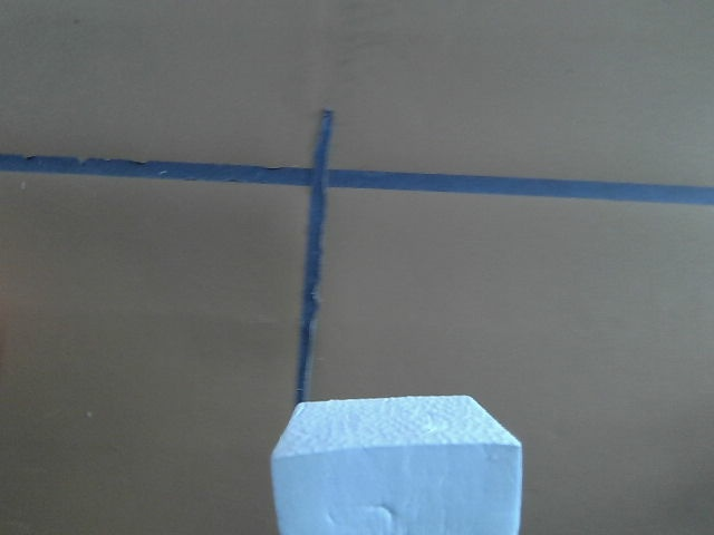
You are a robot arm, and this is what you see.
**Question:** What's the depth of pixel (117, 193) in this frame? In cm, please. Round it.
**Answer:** Approximately 29cm

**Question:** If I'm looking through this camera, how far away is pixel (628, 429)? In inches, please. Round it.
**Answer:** Approximately 11in

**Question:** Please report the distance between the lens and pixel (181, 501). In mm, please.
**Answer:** Approximately 290mm

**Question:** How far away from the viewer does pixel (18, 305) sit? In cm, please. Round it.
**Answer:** Approximately 29cm

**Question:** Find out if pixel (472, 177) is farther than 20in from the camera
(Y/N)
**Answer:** N

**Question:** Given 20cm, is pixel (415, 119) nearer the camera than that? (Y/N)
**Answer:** N

